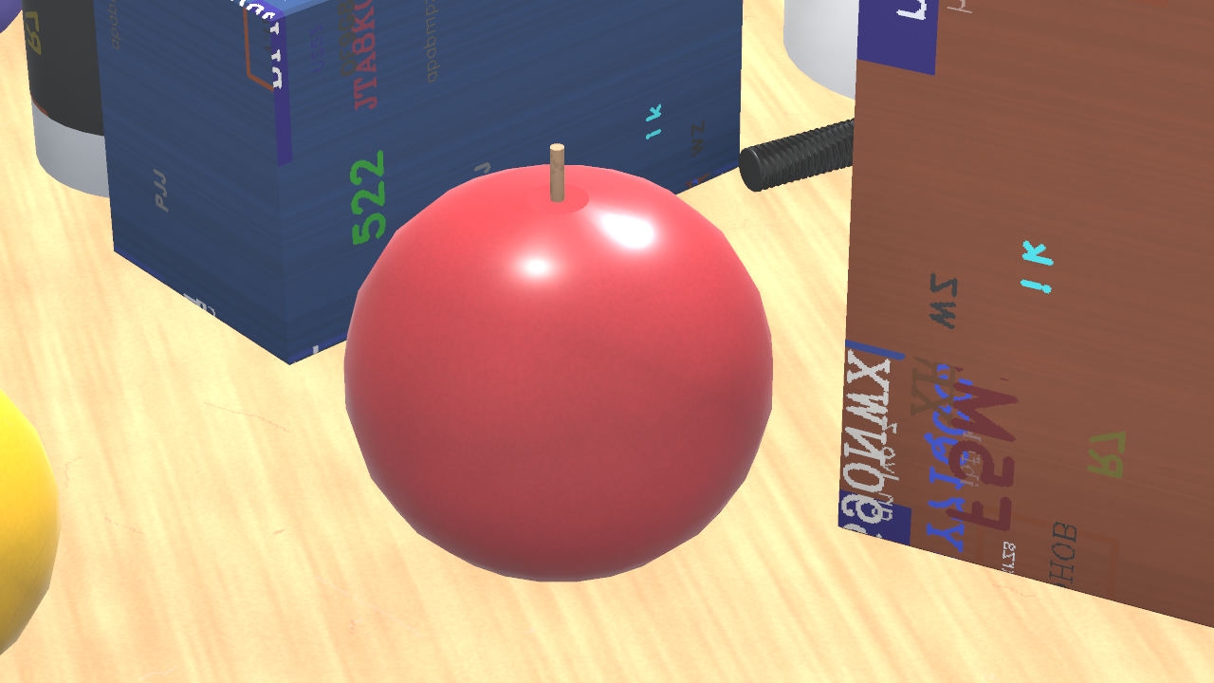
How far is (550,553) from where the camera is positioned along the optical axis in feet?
2.029

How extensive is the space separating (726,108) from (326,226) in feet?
0.353

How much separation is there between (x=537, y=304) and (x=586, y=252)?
1.3 centimetres

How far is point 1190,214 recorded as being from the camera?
23.43 inches

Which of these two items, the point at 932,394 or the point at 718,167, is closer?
the point at 932,394

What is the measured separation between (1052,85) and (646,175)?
0.175m

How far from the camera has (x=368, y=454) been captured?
0.629 meters

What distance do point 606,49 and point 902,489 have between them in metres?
0.132

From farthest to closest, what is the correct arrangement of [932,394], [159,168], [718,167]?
[718,167]
[159,168]
[932,394]

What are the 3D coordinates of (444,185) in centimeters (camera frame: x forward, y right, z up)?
(71.7, -3.2, 3.1)

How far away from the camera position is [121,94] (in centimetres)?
71.9

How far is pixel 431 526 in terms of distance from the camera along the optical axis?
0.624 meters

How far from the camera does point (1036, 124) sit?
60.0 cm

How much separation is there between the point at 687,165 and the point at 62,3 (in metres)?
0.135

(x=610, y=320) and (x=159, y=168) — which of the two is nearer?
(x=610, y=320)

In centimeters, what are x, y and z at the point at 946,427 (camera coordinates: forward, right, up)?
(63.8, 6.0, -1.5)

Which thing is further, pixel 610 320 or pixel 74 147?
pixel 74 147

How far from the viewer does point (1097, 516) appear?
0.633 m

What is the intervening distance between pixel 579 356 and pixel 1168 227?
10.0cm

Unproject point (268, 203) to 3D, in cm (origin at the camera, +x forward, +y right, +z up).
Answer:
(69.1, -6.5, 2.7)

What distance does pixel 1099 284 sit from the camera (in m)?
0.609

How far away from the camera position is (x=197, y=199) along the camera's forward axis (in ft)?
2.334

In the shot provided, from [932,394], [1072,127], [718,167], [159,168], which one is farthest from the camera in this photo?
[718,167]
